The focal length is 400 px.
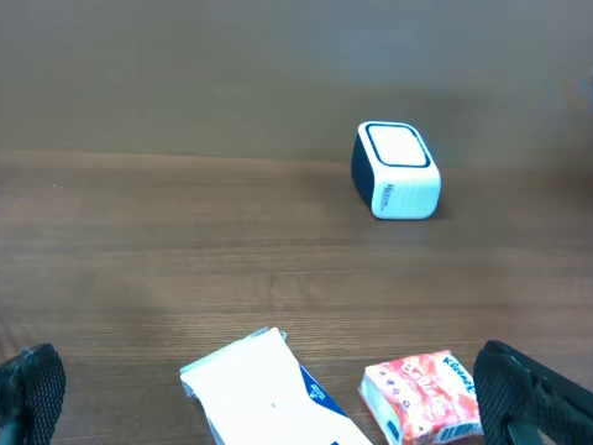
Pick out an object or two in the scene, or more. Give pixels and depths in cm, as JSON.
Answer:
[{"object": "white packet", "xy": [271, 389], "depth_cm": 25.3}]

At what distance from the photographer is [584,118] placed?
2.244 ft

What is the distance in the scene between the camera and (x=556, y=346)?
36.2 centimetres

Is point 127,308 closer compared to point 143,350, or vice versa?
point 143,350

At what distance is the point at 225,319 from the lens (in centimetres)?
33.5

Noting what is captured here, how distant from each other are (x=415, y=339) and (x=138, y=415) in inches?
8.82

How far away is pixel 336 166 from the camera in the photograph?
0.632 meters

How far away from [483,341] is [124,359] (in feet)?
0.967

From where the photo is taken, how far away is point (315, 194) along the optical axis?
547 millimetres

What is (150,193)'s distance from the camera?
494 millimetres

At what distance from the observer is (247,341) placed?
27.7cm

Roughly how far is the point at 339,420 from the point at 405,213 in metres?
0.316

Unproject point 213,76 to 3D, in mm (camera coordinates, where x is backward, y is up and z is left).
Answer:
(-548, 202, 116)

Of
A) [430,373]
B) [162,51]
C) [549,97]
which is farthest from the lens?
[549,97]

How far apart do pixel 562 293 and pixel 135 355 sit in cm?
41.9

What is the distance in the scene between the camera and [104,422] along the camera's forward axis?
0.805 feet

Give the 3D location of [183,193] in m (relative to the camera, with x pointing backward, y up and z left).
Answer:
(-0.504, 0.037, 0.144)

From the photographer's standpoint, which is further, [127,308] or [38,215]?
[38,215]
